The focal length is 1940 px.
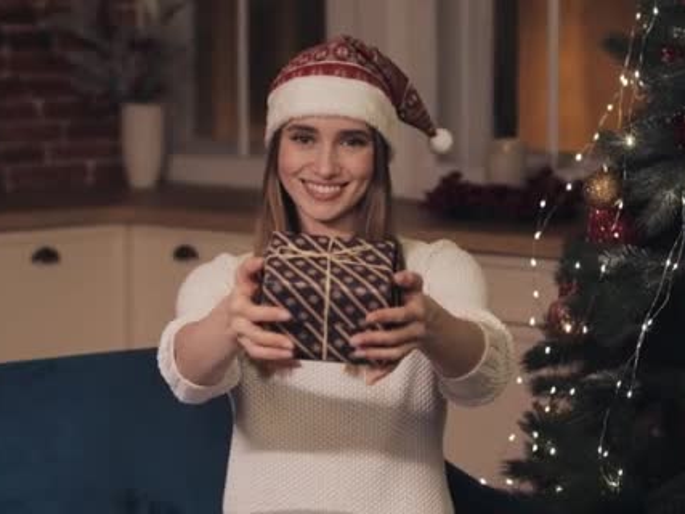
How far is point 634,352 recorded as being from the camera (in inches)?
119

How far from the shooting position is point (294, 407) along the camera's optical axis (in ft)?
7.05

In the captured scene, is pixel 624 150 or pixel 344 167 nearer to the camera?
pixel 344 167

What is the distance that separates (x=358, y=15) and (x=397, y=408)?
2.64 meters

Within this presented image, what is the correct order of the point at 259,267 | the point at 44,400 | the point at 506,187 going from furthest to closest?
1. the point at 506,187
2. the point at 44,400
3. the point at 259,267

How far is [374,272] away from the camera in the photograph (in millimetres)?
1905

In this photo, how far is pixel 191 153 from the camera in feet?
17.1

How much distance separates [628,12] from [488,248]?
767 mm

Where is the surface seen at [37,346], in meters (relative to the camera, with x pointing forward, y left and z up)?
(4.51, 0.70, -0.21)

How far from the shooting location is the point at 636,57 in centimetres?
302

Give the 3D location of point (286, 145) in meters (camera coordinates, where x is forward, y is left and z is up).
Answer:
(2.16, 0.06, 0.12)

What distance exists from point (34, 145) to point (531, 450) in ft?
7.19

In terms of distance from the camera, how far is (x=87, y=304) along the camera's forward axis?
457 centimetres

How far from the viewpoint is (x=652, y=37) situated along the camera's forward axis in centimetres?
299

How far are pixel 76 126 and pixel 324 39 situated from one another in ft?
2.37

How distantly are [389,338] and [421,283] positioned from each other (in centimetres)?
8

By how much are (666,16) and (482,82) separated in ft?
5.36

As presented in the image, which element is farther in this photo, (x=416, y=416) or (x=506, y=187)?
(x=506, y=187)

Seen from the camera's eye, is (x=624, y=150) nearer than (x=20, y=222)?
Yes

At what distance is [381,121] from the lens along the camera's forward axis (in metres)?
2.15

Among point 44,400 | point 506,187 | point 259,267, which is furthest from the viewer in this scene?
point 506,187

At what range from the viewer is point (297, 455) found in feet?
7.04

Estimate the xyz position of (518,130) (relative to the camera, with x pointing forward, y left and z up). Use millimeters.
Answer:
(4589, -418, 298)
